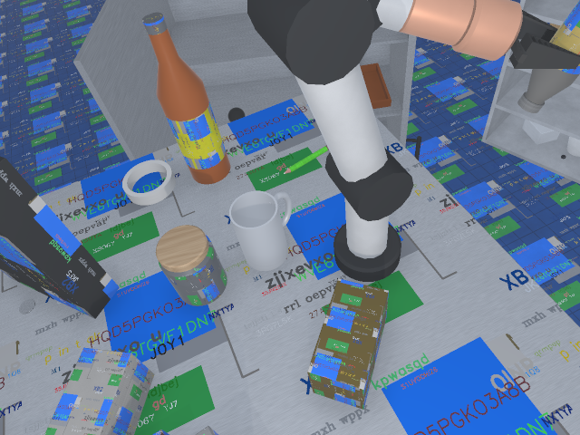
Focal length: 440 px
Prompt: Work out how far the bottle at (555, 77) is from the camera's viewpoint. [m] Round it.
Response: 0.54 metres.

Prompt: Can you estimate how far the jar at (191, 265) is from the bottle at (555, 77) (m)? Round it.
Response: 0.51 metres.

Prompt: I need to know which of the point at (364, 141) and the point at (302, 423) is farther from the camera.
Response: The point at (302, 423).

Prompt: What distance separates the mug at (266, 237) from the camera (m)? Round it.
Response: 0.62 metres.

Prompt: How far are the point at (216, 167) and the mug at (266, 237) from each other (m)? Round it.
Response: 0.23 metres.

